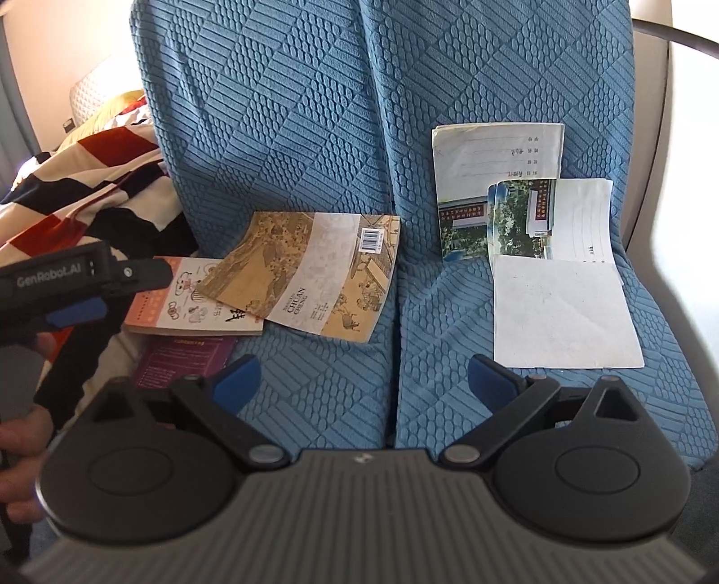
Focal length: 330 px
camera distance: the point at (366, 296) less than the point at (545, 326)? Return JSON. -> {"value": false}
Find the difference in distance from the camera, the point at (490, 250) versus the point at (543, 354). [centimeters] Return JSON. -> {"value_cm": 12.7}
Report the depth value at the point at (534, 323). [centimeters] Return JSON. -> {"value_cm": 35.0}
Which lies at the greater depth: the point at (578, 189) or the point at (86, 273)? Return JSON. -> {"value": "point at (578, 189)"}
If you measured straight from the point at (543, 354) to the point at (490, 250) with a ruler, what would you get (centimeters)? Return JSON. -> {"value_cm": 17.6}
